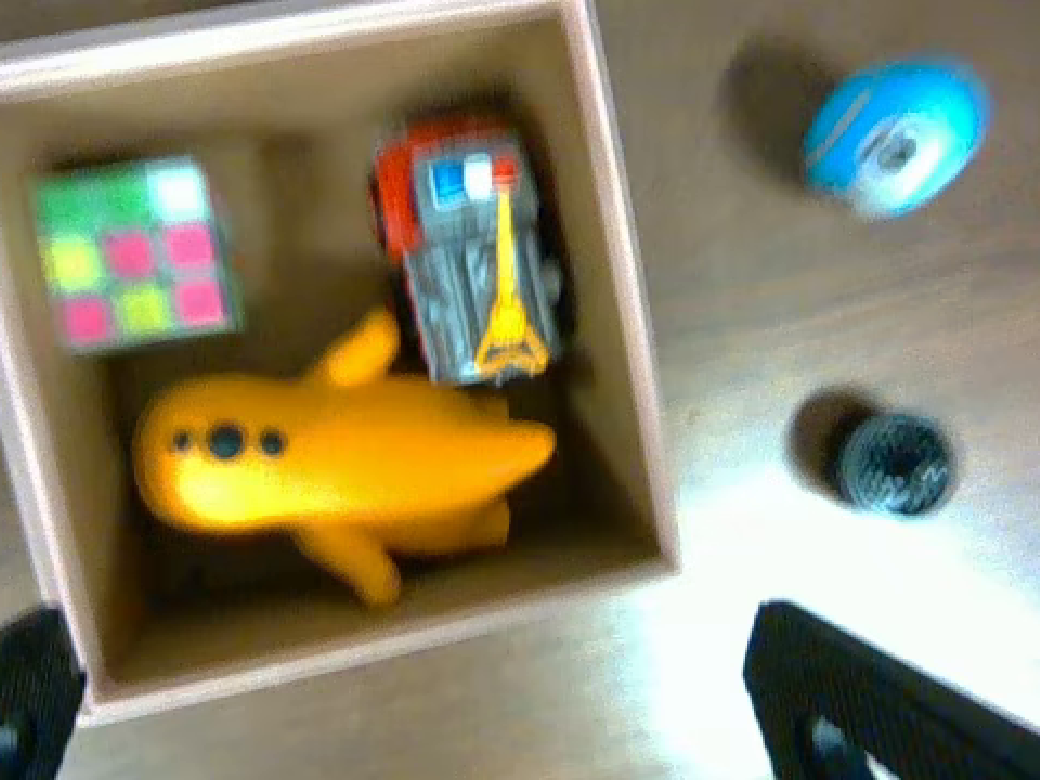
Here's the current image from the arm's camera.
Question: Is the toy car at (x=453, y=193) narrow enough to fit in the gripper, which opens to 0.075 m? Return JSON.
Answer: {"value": true}

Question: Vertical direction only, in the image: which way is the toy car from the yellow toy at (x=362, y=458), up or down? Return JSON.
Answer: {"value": "up"}

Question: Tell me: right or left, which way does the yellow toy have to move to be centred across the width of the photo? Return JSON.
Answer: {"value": "right"}

